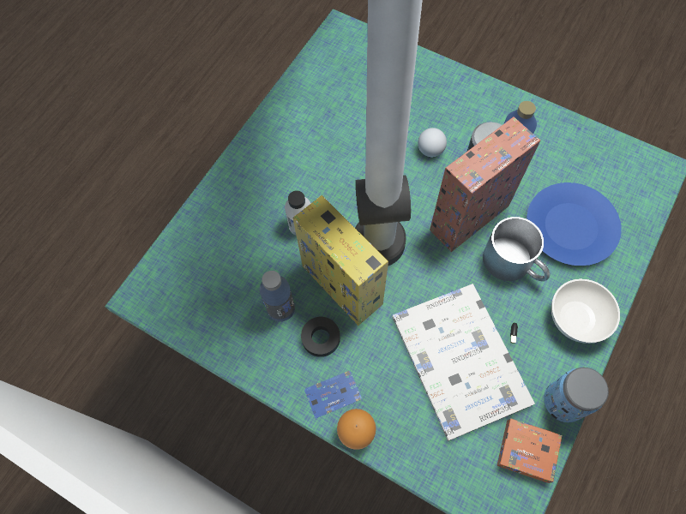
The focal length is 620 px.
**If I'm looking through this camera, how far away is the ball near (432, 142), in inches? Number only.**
47.2

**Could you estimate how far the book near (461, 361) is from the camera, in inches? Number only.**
41.9

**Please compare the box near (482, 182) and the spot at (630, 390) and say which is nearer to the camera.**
box near (482, 182)

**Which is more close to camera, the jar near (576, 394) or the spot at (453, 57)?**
jar near (576, 394)

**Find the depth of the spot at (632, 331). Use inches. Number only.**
69.7

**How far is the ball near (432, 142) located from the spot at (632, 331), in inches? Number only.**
38.2

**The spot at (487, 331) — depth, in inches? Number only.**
42.8

